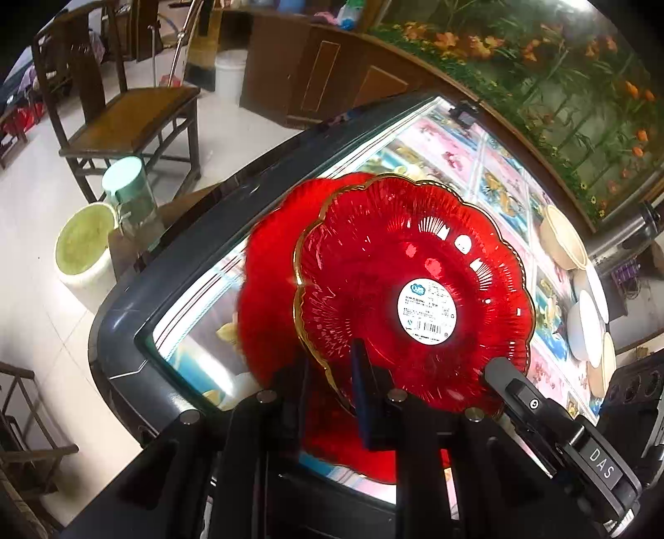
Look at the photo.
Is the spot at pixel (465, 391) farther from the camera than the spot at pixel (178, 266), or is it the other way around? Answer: I'd go with the spot at pixel (178, 266).
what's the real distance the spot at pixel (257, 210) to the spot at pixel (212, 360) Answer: About 0.12 metres.
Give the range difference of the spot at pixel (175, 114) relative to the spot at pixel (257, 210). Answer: It's 0.40 metres deeper.
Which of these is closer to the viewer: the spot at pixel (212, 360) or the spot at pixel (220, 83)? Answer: That would be the spot at pixel (212, 360).
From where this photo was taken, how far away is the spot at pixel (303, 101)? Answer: That's 1.21 metres.
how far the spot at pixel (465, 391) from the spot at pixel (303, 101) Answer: 1.56 metres or so.
